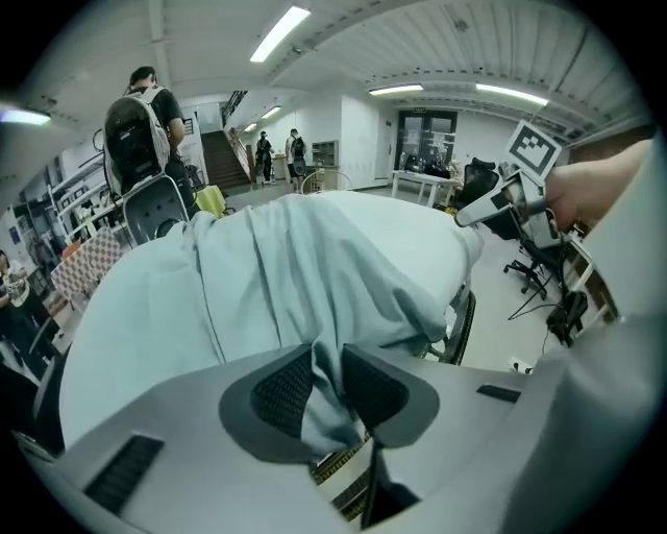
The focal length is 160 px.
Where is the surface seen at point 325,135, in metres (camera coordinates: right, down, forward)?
(-0.091, -3.251, 3.185)

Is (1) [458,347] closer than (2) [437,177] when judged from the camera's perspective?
Yes

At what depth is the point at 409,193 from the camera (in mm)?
4106

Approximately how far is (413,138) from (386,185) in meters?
1.83

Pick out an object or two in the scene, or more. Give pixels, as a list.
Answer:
- backpack (141, 124)

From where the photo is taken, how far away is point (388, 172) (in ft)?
15.20

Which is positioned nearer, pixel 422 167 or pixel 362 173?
pixel 422 167

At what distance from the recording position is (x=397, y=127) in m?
3.90

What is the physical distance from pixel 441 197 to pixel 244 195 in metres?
4.22

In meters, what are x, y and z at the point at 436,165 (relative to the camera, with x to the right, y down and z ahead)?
(1.955, -1.872, 2.251)

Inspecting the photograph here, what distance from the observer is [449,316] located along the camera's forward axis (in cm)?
30.2

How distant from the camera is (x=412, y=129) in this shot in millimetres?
3711

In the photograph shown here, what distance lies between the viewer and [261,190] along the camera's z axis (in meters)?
3.43

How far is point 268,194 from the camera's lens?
140.50 inches

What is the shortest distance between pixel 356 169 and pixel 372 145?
95.1cm

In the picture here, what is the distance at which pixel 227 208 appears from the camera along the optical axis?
2.88 metres

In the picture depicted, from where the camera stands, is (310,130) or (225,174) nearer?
(310,130)

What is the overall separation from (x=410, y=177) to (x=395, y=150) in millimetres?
4228
